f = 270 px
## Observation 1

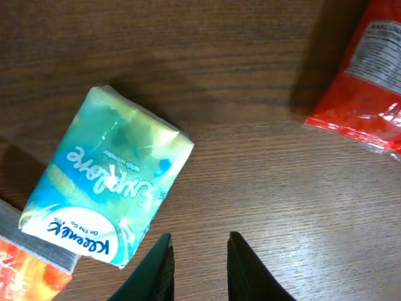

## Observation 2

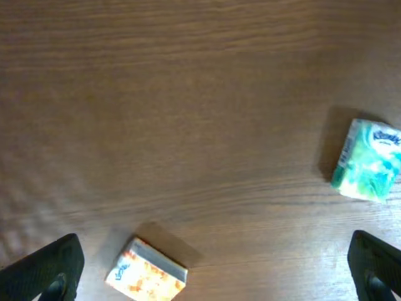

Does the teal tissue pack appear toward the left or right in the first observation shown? Left.
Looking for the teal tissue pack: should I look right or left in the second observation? Right.
